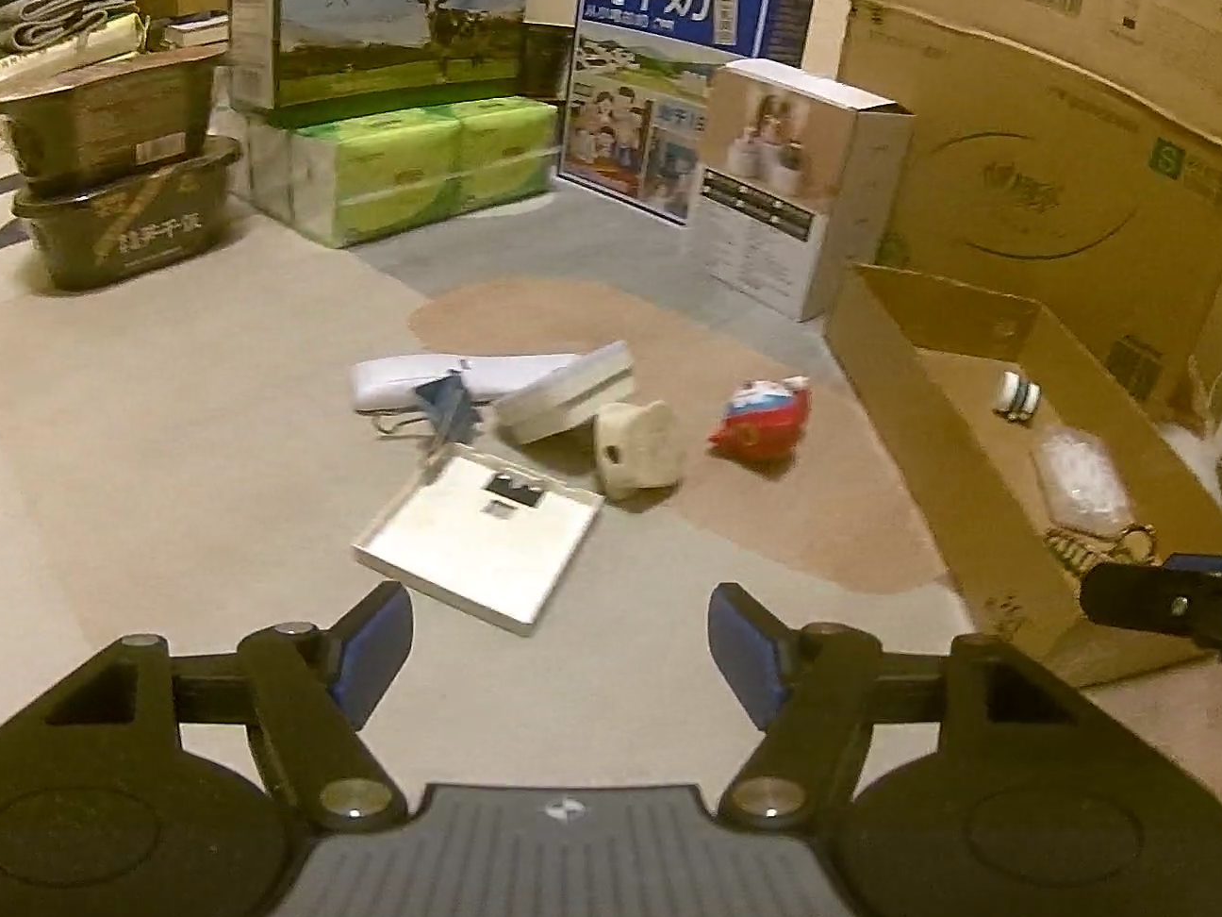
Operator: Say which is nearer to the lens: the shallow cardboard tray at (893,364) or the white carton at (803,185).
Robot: The shallow cardboard tray
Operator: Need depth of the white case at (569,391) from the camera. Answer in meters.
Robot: 0.341 meters
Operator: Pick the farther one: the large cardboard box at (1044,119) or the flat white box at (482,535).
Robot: The large cardboard box
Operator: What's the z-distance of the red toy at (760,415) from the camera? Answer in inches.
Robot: 14.6 inches
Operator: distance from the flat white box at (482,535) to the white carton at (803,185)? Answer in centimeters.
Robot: 36.4 centimeters
